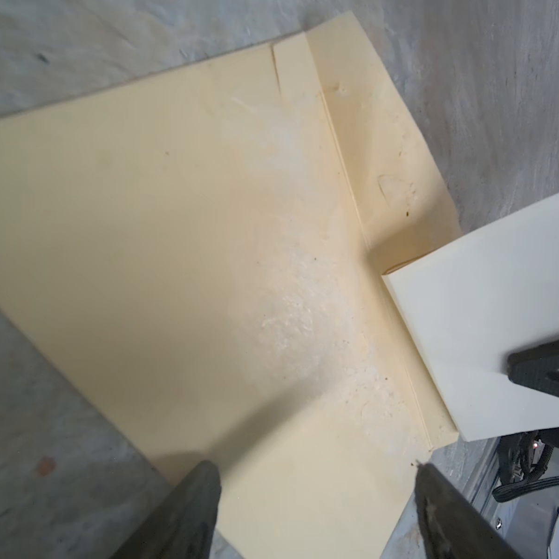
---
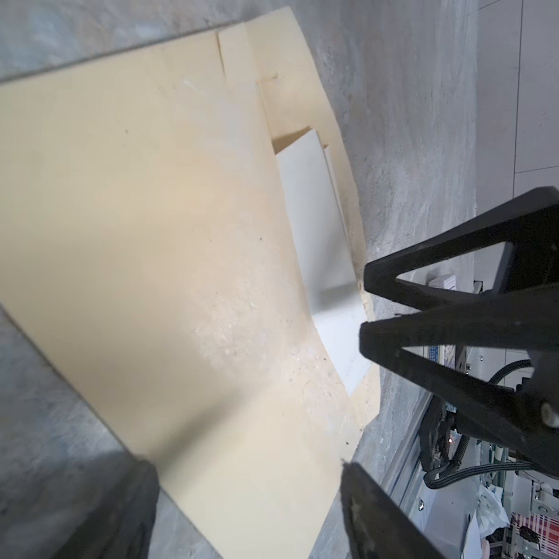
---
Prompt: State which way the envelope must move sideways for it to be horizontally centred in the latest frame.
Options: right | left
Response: right

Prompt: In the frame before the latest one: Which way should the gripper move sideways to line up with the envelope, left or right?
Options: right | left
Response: left

